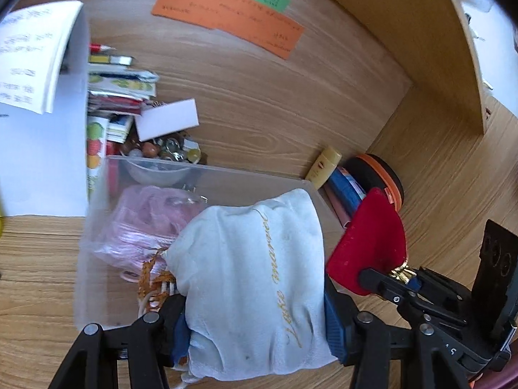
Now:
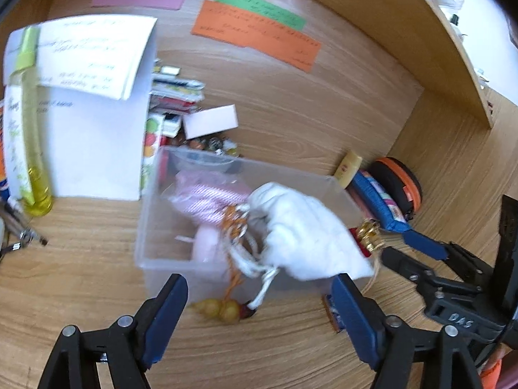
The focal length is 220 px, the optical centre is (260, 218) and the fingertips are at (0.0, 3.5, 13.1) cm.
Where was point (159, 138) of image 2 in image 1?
[105, 145]
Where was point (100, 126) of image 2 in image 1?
[38, 138]
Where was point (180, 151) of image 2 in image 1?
[130, 160]
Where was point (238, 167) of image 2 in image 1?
[196, 174]
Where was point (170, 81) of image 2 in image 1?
[118, 74]
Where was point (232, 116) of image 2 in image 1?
[193, 112]
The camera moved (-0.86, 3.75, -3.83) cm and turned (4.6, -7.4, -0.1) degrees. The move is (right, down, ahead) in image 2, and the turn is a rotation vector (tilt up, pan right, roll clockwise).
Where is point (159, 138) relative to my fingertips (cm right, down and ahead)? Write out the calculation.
Match in image 1: (105, 145)
Lens distortion: too large to triangulate
Depth by eye ~ 22.5 cm
Right of the camera ~ -11.7 cm
Down from the camera ~ -9.3 cm
From the fingertips = (right, down, depth) - fingertips = (-11.7, -9.3, 22.5) - (0.0, 3.5, 13.1) = (-11.7, -12.8, 9.4) cm
Between the fingers? no
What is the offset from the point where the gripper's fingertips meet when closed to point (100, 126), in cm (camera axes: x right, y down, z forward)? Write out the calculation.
Match in image 1: (38, 138)
Lens distortion: too large to triangulate
Depth by eye ~ 17.3 cm
Right of the camera ~ -17.0 cm
Down from the camera ~ -9.8 cm
From the fingertips = (right, down, depth) - fingertips = (-17.0, -9.8, 17.3) - (0.0, 3.5, 13.1) = (-17.0, -13.3, 4.2) cm
Between the fingers? no
